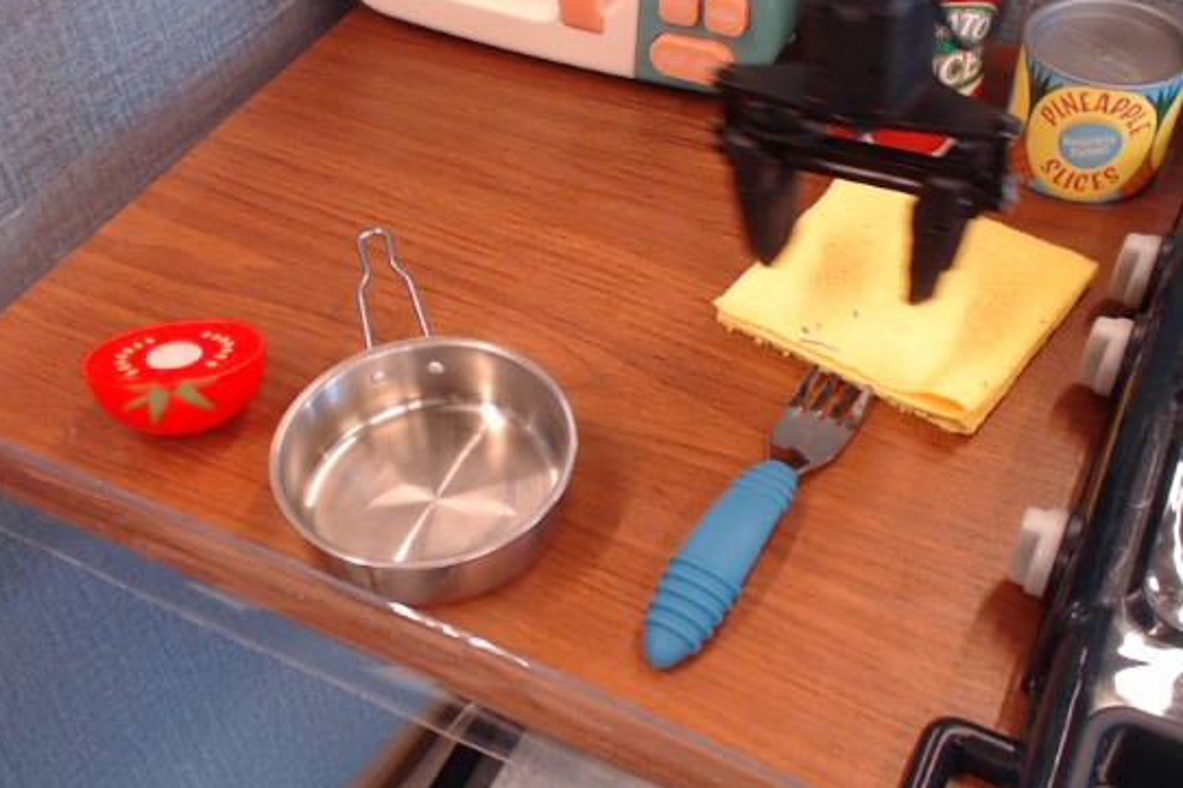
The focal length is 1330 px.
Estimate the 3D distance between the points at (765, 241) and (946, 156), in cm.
7.4
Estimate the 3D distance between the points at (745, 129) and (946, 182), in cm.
7.0
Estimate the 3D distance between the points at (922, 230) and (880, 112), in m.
0.040
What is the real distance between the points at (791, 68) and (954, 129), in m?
0.064
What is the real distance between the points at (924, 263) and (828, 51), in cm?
7.5
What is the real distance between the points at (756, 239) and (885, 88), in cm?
7.6
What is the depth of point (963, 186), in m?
0.408
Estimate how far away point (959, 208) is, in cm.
41.1
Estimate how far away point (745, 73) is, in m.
0.439
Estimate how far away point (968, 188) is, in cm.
41.3
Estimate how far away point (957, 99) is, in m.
0.414
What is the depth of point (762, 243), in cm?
45.9
